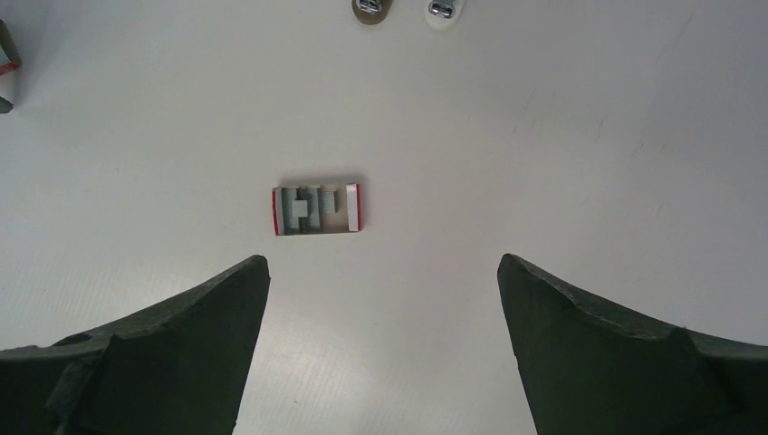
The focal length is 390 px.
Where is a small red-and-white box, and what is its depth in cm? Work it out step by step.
Pixel: (315, 208)
Opposite edges: (272, 211), (360, 207)
Size in the image = √((360 − 272)² + (211 − 207)²) = 88 px
Actual size ≈ 6.8 cm
Depth = focal length × actual size ÷ size in the image = 390 × 6.8 ÷ 88 = 30.1 cm
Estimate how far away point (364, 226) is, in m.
0.306
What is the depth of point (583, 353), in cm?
8.6
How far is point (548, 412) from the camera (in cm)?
10.4
